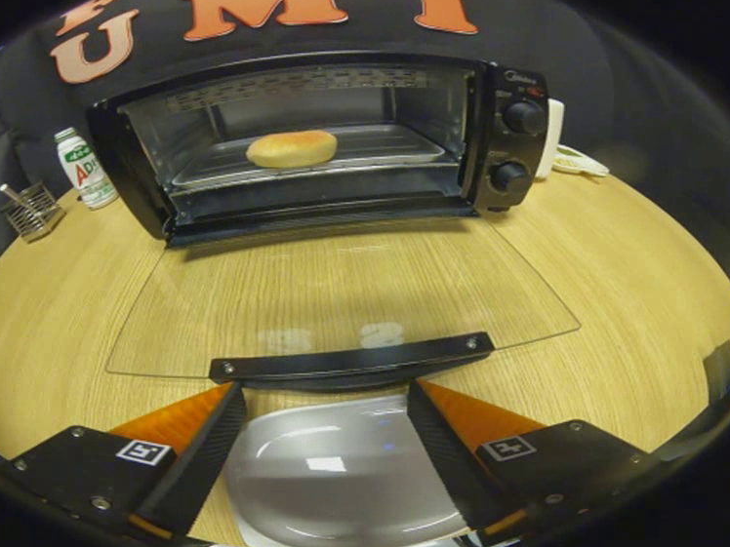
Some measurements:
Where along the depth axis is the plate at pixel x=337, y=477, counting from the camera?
13 cm
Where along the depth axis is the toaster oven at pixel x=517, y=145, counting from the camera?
24 cm
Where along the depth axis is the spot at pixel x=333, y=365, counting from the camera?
15 cm
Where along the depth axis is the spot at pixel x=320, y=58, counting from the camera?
18 cm
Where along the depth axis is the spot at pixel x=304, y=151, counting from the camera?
22 cm
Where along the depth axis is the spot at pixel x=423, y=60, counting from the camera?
19 cm
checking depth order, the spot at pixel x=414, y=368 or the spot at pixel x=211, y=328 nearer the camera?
the spot at pixel x=414, y=368
